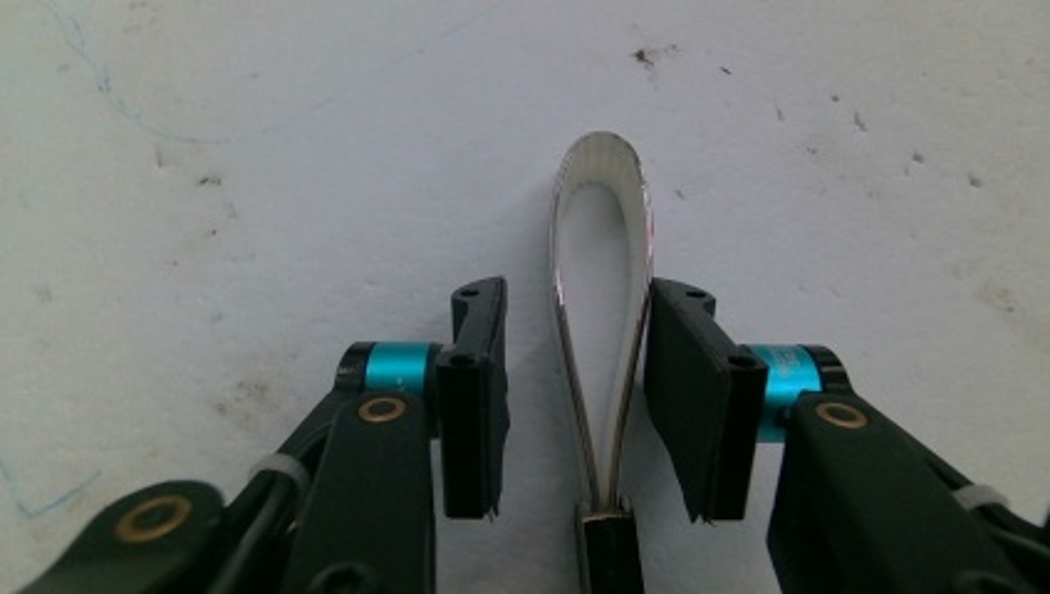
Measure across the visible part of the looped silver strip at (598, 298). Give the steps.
Actual size ≈ 6.7 cm
Edge pixels: (589, 498), (606, 132)
Apparent size = √((606 - 589)² + (498 - 132)²) = 366 px
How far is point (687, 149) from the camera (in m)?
0.134
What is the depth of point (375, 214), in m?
0.126
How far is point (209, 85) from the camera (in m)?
0.139
